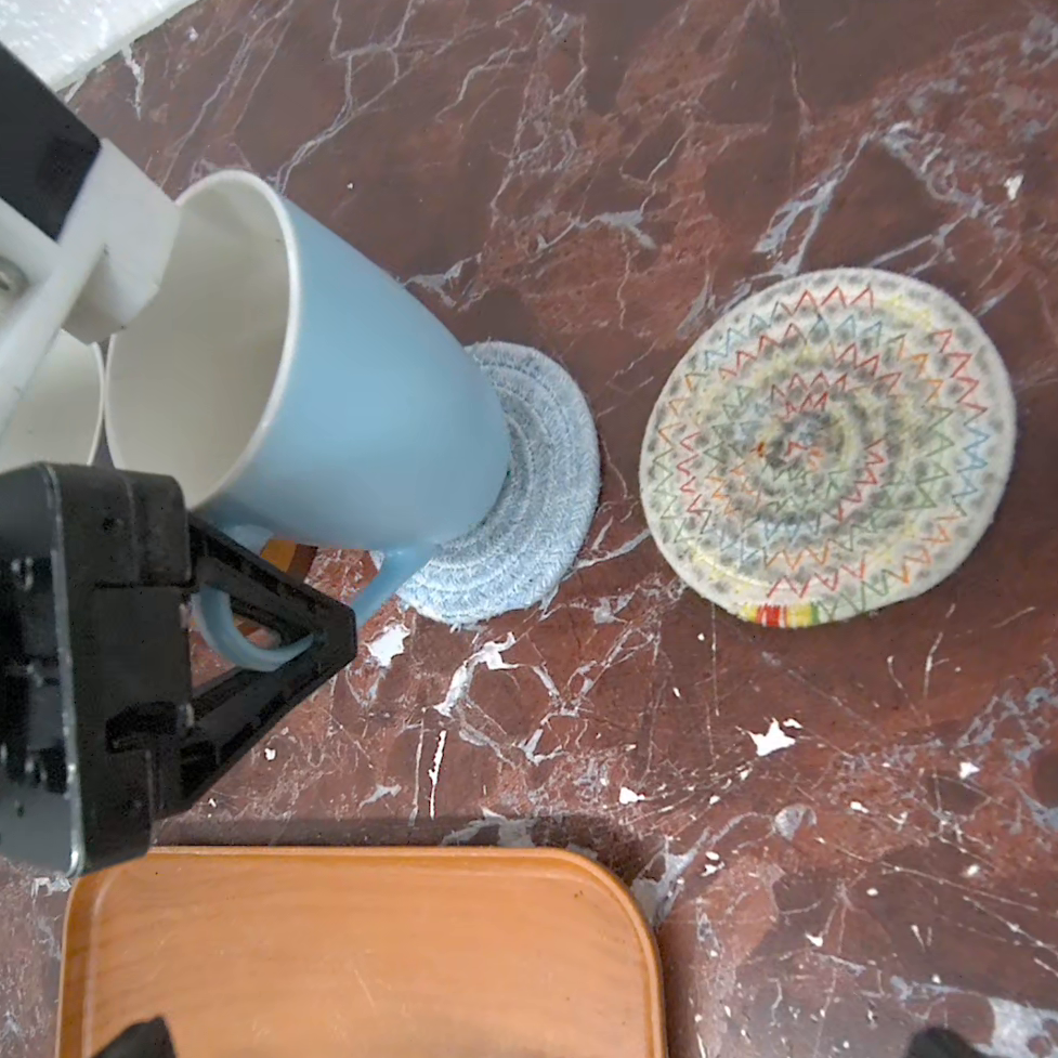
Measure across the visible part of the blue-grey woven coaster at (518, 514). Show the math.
Actual size ≈ 9.6 cm
Edges: (477, 621), (550, 359)
Size in pixels = √((550 - 477)² + (621 - 359)²) = 272 px
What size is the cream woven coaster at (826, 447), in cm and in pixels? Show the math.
Actual size ≈ 10.3 cm
Edges: (775, 284), (878, 608)
Size in pixels = √((878 - 775)² + (608 - 284)²) = 340 px
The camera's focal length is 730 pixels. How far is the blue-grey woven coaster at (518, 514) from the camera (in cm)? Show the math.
Distance from the camera = focal length × actual size / size in pixels = 730 × 9.6 / 272 = 25.8 cm
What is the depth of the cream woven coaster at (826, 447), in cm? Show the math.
Distance from the camera = focal length × actual size / size in pixels = 730 × 10.3 / 340 = 22.1 cm
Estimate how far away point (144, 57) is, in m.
0.466
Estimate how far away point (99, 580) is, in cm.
12.5
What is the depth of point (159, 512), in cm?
13.7
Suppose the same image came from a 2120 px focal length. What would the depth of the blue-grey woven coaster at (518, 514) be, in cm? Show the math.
Distance from the camera = focal length × actual size / size in pixels = 2120 × 9.6 / 272 = 74.8 cm
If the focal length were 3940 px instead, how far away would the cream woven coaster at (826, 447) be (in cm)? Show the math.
Distance from the camera = focal length × actual size / size in pixels = 3940 × 10.3 / 340 = 119.4 cm
